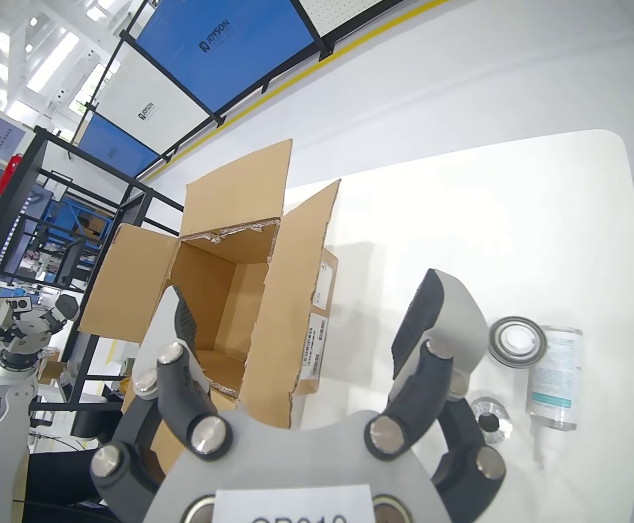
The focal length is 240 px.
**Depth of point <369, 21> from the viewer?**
66.7 inches

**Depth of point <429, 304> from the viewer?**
3.4 inches

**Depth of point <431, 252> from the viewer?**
13.7 inches

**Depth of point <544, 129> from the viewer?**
32.4 inches

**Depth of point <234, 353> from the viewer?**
20.0 inches

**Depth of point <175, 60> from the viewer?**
87.5 inches

